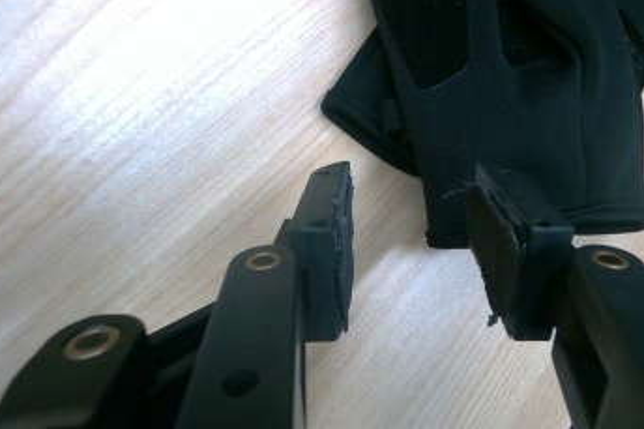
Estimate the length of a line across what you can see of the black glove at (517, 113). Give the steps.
Real size ≈ 11.3 cm
Endpoints: (326, 113), (641, 113)
Size in the image = 641 - 326 = 315 px
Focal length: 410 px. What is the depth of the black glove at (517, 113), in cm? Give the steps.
Depth = focal length × real size / size in the image = 410 × 11.3 / 315 = 14.7 cm
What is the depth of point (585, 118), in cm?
14.1
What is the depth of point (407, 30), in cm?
13.4
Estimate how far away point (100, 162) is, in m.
0.118
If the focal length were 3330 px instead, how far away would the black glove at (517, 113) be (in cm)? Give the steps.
Depth = focal length × real size / size in the image = 3330 × 11.3 / 315 = 119.5 cm
